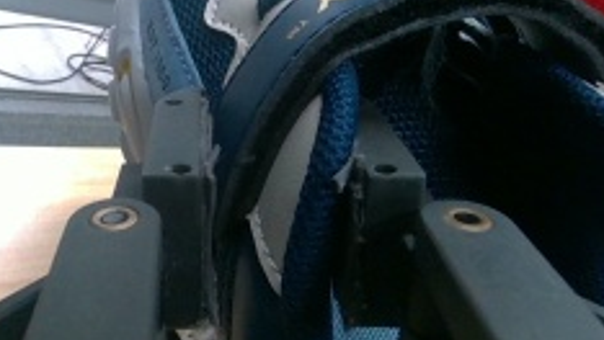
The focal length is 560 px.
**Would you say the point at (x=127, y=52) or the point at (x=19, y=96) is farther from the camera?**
Seen from the camera, of the point at (x=127, y=52) and the point at (x=19, y=96) the further one is the point at (x=19, y=96).

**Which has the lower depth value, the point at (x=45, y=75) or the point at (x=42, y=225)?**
Checking the point at (x=45, y=75) against the point at (x=42, y=225), the one with less depth is the point at (x=42, y=225).

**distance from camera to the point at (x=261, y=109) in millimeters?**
The point at (x=261, y=109) is at a depth of 86 mm.

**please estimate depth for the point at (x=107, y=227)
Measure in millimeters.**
The point at (x=107, y=227) appears at a camera distance of 70 mm.

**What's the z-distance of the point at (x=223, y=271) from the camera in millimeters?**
By my estimate, the point at (x=223, y=271) is 92 mm from the camera.

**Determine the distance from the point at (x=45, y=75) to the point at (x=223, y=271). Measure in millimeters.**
The Euclidean distance from the point at (x=45, y=75) to the point at (x=223, y=271) measures 2047 mm.

